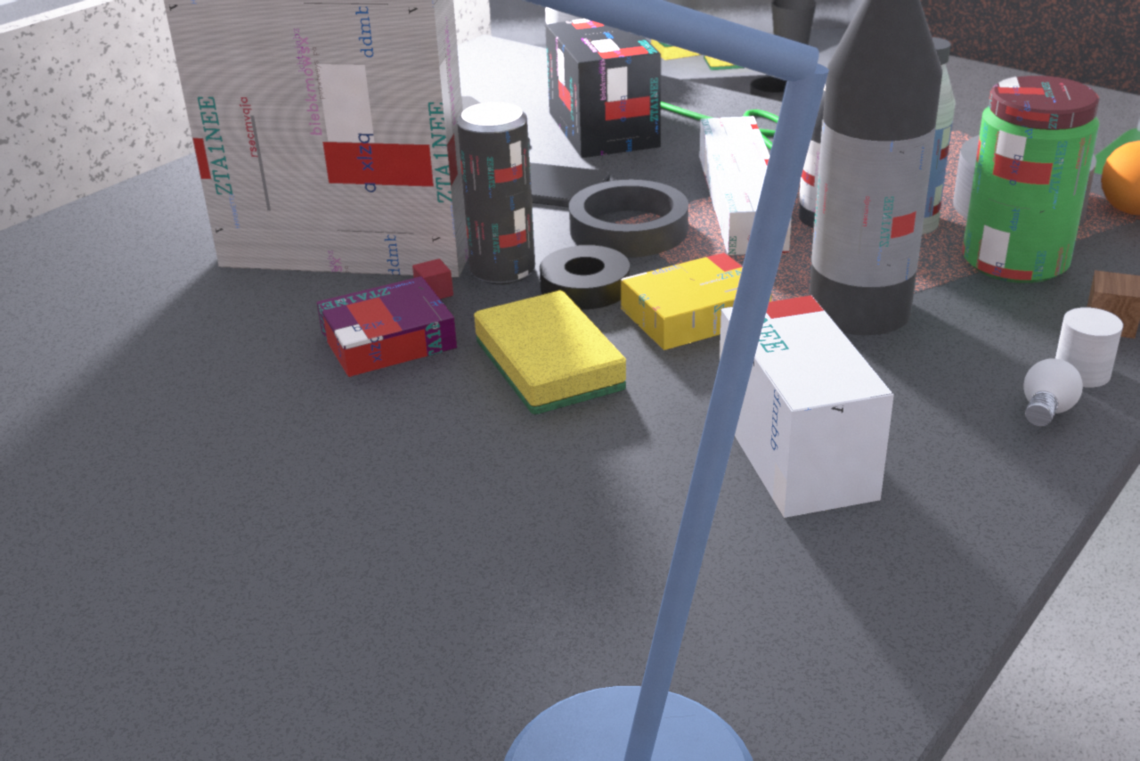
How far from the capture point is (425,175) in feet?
3.179

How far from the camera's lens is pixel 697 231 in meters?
1.070

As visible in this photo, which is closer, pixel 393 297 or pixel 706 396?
pixel 706 396

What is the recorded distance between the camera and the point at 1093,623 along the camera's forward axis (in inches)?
77.83

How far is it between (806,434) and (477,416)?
23.6cm

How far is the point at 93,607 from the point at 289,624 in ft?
0.375

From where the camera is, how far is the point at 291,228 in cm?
101.3

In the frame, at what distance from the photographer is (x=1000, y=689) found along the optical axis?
73.60 inches

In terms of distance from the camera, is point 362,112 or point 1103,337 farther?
point 362,112

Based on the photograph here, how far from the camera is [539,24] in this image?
87.19 inches

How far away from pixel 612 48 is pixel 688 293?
0.365 meters

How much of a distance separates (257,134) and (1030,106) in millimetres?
575

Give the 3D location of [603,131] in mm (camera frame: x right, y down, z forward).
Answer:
(32, -237, 1200)

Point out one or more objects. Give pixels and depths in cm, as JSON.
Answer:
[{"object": "jar", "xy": [1030, 177], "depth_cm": 92.4}, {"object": "box", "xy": [386, 325], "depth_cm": 90.0}]

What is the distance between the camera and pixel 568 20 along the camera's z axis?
1.316 meters

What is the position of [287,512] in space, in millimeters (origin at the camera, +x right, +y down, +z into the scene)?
(-172, 81, 769)

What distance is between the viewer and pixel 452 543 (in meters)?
0.740

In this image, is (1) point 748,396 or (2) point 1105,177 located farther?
(2) point 1105,177
